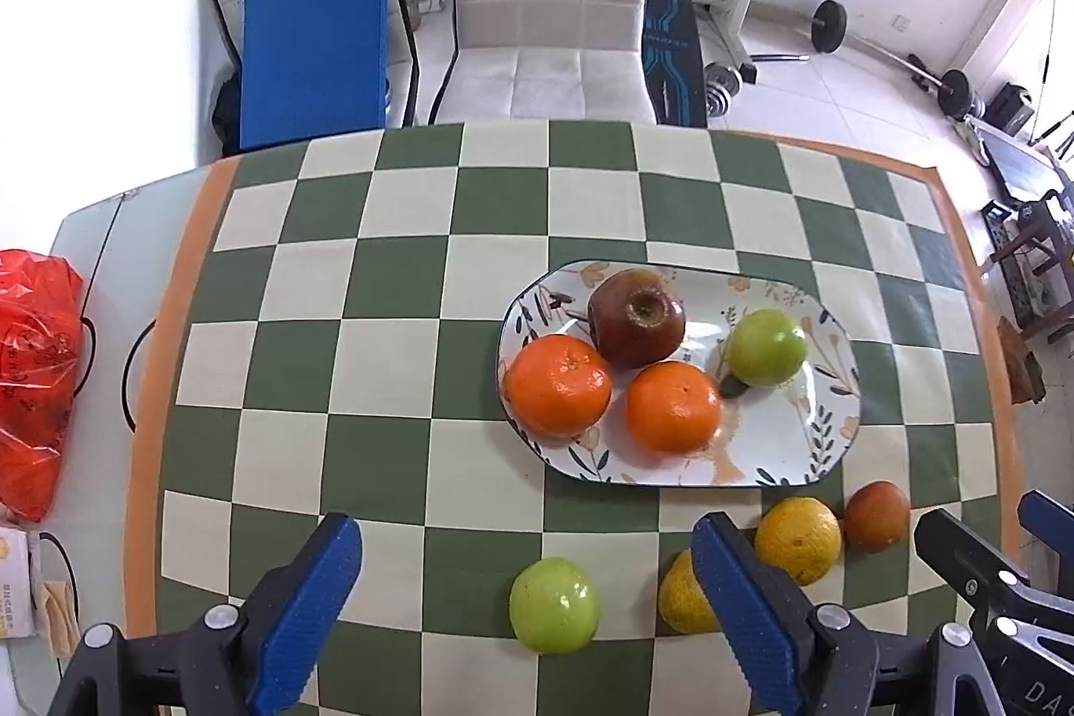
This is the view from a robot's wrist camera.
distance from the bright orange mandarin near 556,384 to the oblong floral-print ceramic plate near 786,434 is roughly 0.18 m
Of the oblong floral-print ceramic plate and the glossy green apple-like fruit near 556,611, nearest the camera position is the glossy green apple-like fruit.
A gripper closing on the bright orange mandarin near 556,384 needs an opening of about 0.06 m.
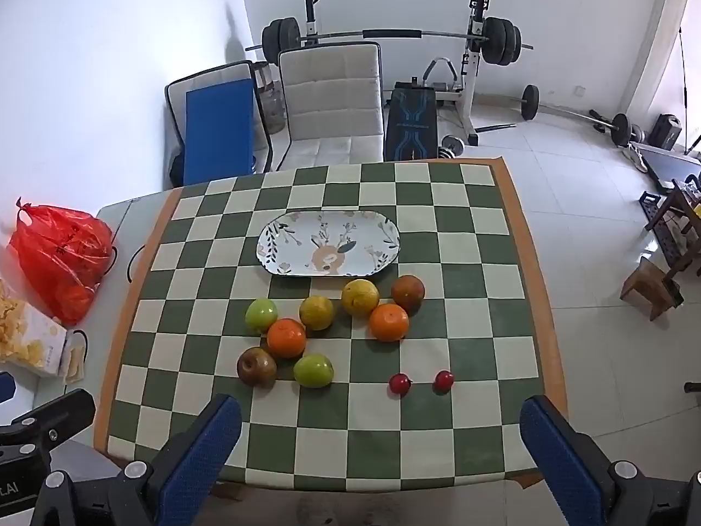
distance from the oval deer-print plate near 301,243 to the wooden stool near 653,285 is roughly 1.53 m
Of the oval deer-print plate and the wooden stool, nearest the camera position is the oval deer-print plate.
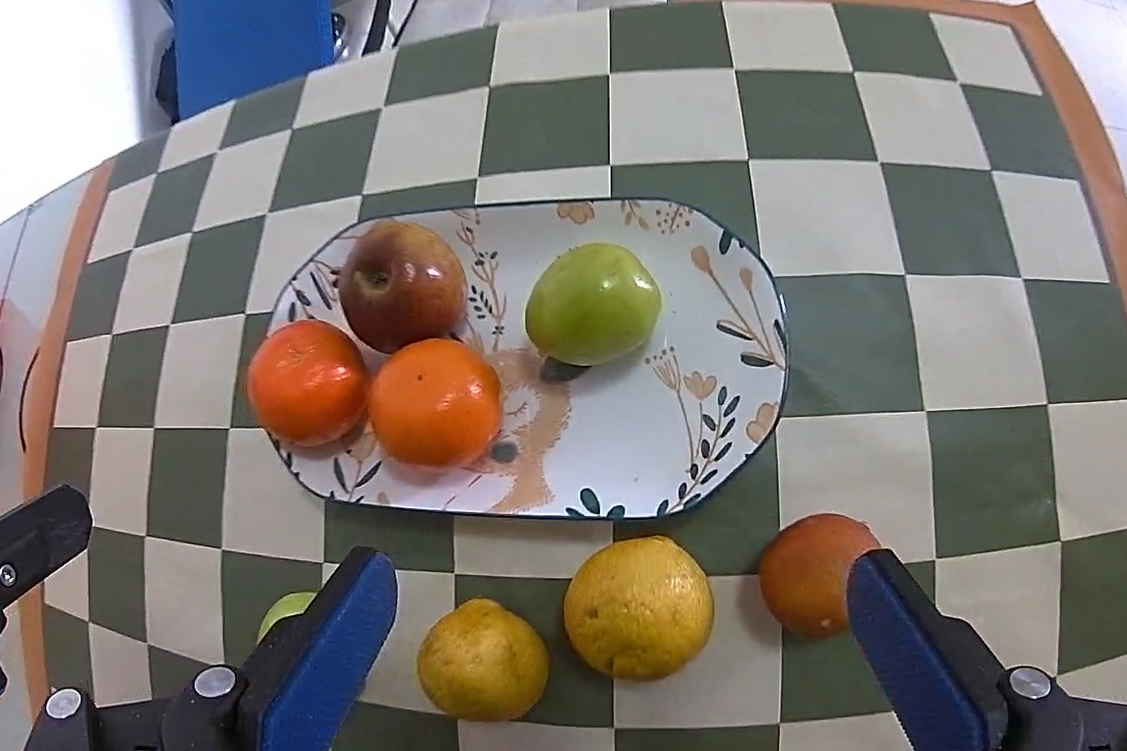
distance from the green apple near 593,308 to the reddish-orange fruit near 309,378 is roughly 0.14 m
